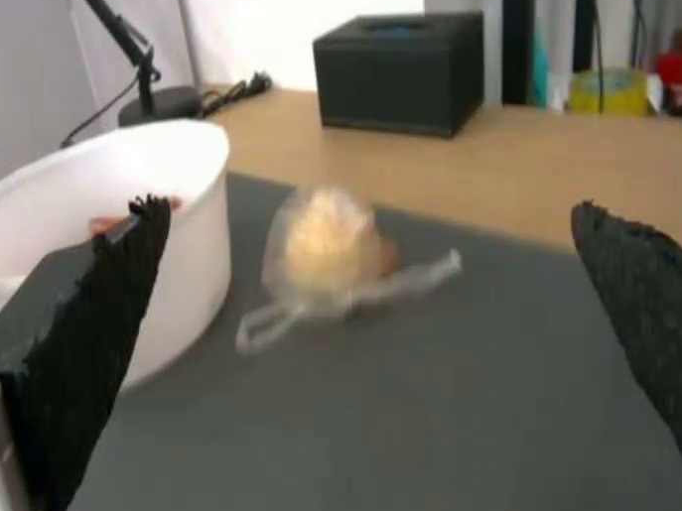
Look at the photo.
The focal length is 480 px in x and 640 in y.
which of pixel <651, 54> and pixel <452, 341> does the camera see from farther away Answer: Pixel <651, 54>.
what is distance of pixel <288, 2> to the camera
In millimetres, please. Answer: Approx. 811mm.
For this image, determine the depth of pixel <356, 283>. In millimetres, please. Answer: Approx. 361mm.
